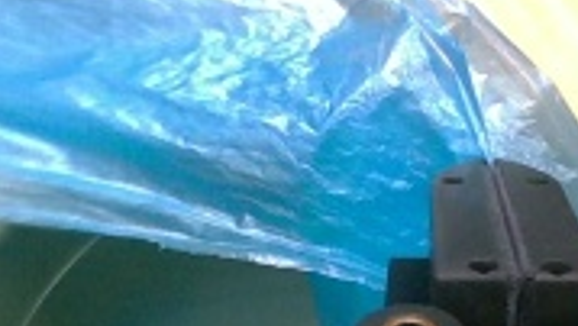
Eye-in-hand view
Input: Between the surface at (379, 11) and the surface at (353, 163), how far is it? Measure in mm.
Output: 32 mm
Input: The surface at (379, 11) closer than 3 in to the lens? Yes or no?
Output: No
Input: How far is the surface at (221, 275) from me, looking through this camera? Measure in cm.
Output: 26.1 cm
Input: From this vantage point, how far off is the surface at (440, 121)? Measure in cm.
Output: 12.4 cm
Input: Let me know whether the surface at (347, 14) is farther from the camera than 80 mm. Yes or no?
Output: Yes
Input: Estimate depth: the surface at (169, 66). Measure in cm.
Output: 12.4 cm
